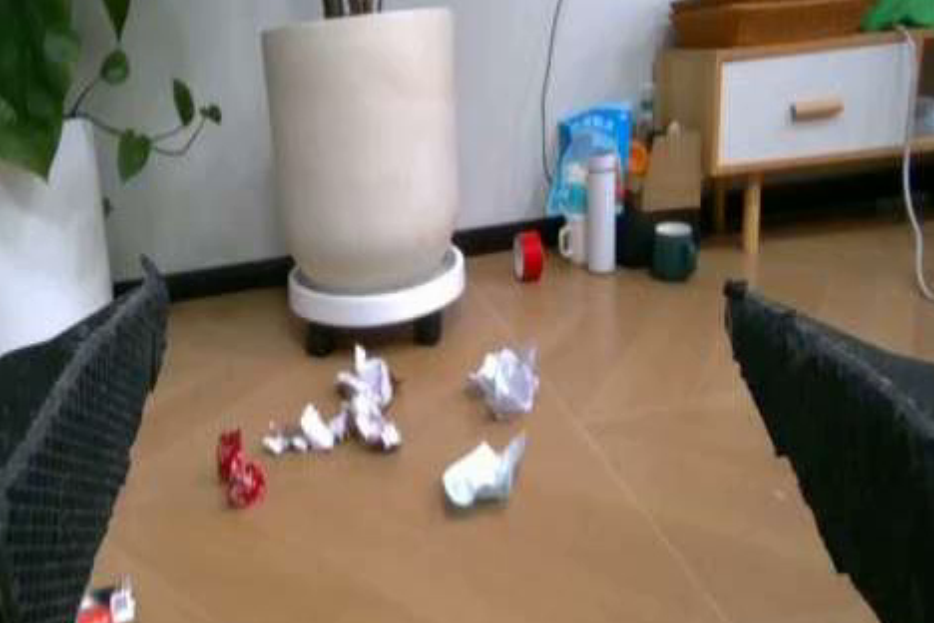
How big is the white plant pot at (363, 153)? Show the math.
Actual span ≈ 35.4 cm
Endpoints: (276, 160), (453, 146)
Span in pixels = √((453 − 276)² + (160 − 146)²) = 178 px
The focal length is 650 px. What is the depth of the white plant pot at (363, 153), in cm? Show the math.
Depth = focal length × actual span ÷ span in pixels = 650 × 35.4 ÷ 178 = 129.3 cm
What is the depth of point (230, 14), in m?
1.62
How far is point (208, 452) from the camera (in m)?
1.06
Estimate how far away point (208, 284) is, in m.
1.74
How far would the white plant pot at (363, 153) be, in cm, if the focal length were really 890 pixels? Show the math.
Depth = focal length × actual span ÷ span in pixels = 890 × 35.4 ÷ 178 = 177.0 cm
